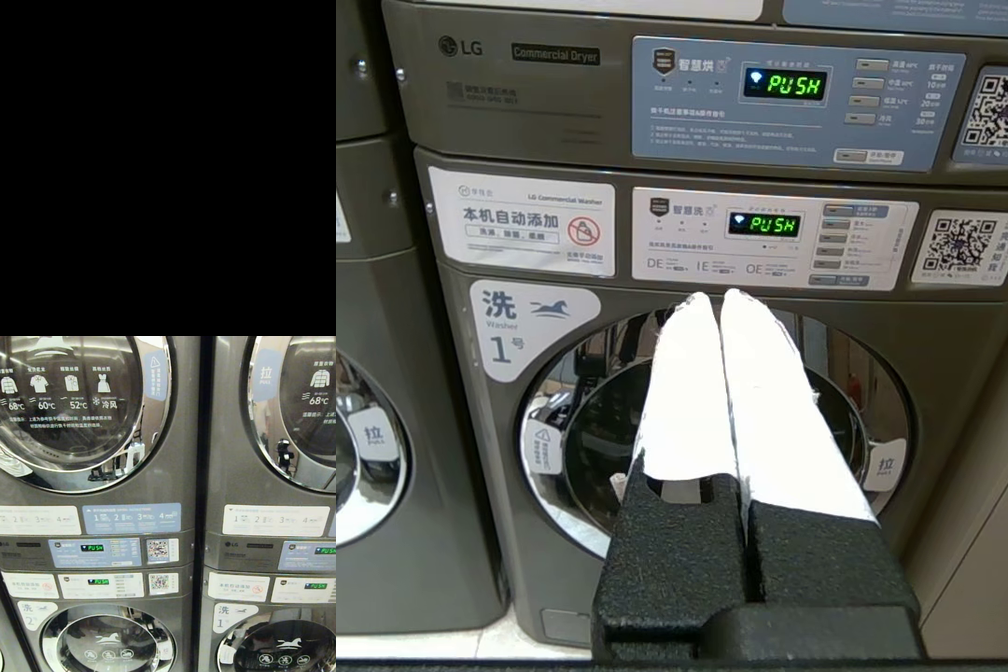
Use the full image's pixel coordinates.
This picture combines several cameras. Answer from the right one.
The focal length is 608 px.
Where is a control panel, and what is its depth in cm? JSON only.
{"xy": [795, 94], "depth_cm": 52.3}
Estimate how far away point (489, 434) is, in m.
0.832
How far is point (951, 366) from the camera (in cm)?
73.2
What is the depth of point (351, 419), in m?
0.821
